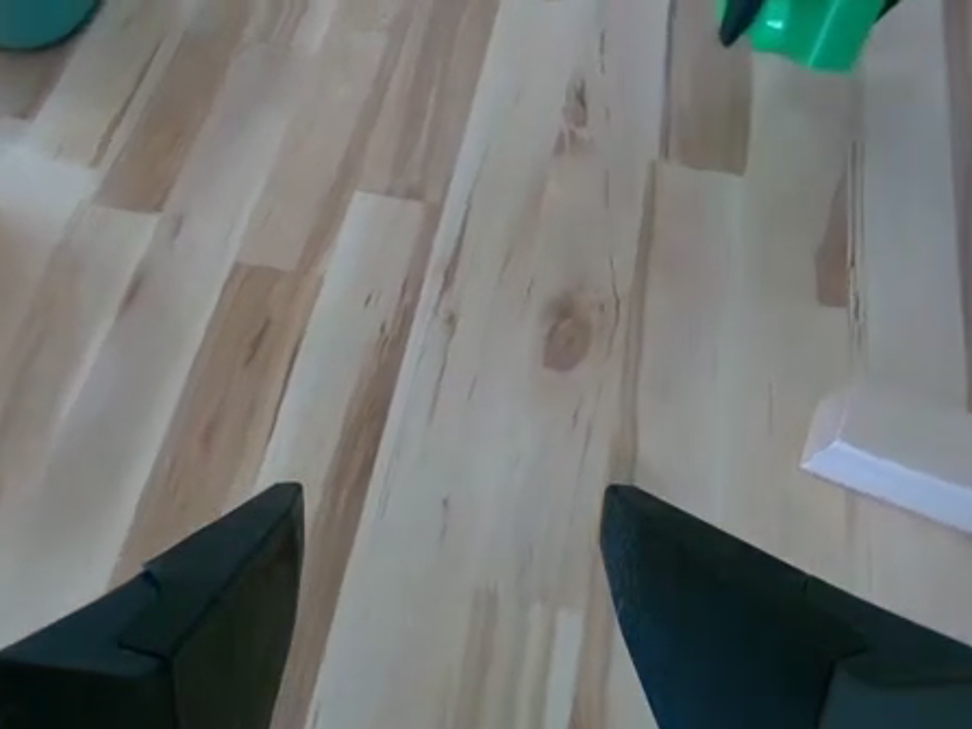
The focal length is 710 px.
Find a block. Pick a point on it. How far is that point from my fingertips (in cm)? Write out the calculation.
Where the fingertips would meet: pixel (466, 521), depth ≈ 11.0 cm
Block: pixel (944, 464), depth ≈ 23.4 cm
Forward = object depth − fingertip depth = 23.4 − 11.0 = 12.4 cm
Right of the fingertips ≈ 17.2 cm
Down from the fingertips ≈ 0.3 cm
Distance = √(forward² + right² + down²) = √(12.4² + 17.2² + 0.3²) = 21.2 cm
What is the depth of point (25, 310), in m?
0.320
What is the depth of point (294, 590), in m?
0.098
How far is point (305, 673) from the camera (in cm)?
25.0
